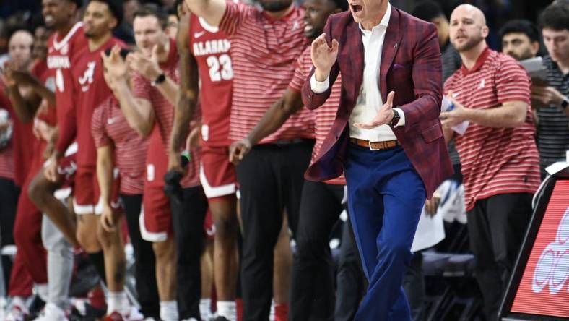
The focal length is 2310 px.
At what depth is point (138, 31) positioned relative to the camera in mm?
18156

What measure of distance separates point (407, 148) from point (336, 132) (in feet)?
1.68

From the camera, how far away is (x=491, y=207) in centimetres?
1467

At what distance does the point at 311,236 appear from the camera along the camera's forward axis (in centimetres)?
1446

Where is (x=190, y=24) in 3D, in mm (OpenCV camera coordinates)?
(-667, -963, 16375)

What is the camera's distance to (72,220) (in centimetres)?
2008

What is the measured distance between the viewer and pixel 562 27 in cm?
1503

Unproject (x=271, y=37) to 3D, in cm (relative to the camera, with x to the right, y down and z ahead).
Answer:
(-9, -81, 1535)

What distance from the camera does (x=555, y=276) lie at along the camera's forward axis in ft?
41.7

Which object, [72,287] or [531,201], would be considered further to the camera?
[72,287]

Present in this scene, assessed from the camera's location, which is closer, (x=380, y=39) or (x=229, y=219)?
(x=380, y=39)

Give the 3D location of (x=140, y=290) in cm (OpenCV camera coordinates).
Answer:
(-115, 104, 1852)

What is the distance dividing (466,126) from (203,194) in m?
3.11

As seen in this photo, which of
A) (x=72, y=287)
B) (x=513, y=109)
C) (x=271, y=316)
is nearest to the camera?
(x=513, y=109)

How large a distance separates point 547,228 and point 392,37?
1.61 meters

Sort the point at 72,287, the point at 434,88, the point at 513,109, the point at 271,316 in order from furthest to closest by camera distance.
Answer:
the point at 72,287 → the point at 271,316 → the point at 513,109 → the point at 434,88

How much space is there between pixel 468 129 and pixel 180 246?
2.92m

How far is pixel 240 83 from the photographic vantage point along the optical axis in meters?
15.4

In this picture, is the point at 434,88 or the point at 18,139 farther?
the point at 18,139

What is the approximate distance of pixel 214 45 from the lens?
16.0 m

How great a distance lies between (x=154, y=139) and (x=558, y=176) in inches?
212

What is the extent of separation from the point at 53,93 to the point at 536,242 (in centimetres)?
858

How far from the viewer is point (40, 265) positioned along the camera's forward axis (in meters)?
21.0
